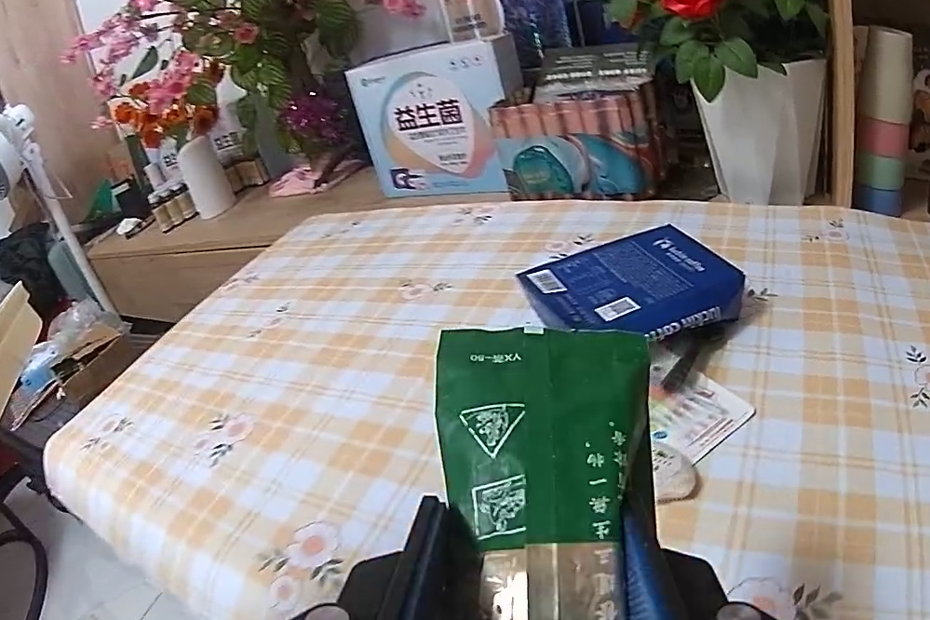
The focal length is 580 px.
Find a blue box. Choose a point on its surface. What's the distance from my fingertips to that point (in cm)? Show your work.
Where the fingertips would meet: pixel (536, 530), depth ~ 12.9 cm
Blue box: pixel (656, 281), depth ~ 43.4 cm
Ahead = object depth - fingertip depth = 43.4 - 12.9 = 30.5 cm
Right of the fingertips ~ 9.6 cm
Down from the fingertips ~ -10.7 cm
Straight-line distance = sqrt(ahead**2 + right**2 + down**2) = sqrt(30.5**2 + 9.6**2 + (-10.7)**2) = 33.7 cm
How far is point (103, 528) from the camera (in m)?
0.41
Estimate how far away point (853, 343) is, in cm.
39.4
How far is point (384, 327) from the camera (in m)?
0.54
